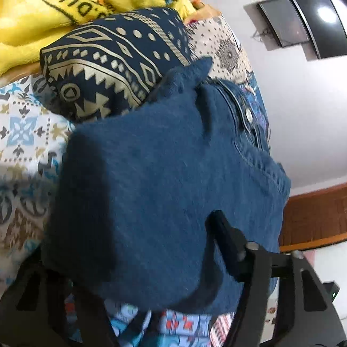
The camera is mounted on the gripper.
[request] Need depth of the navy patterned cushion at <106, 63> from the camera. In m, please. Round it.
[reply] 0.07
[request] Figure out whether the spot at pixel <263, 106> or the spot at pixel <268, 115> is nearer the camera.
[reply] spot at pixel <263, 106>
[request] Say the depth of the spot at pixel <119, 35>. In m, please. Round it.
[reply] 0.07
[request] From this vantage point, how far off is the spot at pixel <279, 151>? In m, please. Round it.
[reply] 1.51
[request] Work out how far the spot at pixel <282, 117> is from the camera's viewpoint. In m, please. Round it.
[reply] 1.22
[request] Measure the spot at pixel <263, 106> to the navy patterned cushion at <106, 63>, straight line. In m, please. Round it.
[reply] 0.69
